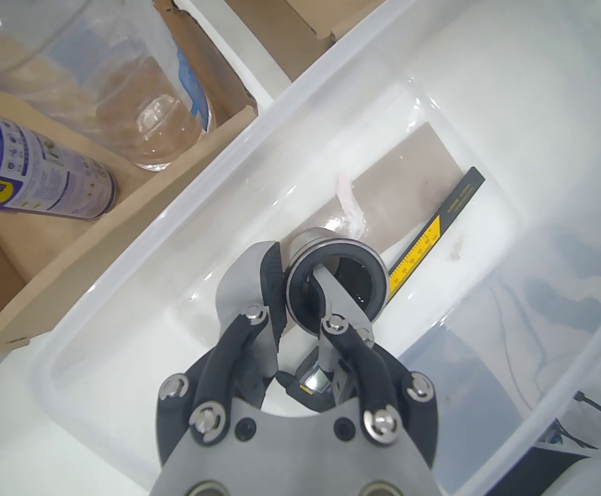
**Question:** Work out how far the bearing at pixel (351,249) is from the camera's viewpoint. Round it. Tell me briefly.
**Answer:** The camera sees the bearing at pixel (351,249) at a depth of 12 cm.

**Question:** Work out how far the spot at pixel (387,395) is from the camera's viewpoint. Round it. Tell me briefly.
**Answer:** The camera sees the spot at pixel (387,395) at a depth of 6 cm.

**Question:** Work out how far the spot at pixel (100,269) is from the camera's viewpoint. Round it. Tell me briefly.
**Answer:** The camera sees the spot at pixel (100,269) at a depth of 13 cm.

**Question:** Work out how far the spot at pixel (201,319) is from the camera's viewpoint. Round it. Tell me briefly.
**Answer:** The camera sees the spot at pixel (201,319) at a depth of 18 cm.

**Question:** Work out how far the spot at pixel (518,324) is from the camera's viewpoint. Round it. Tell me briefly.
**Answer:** The camera sees the spot at pixel (518,324) at a depth of 16 cm.

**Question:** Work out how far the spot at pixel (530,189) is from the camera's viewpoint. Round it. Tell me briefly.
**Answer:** The camera sees the spot at pixel (530,189) at a depth of 21 cm.

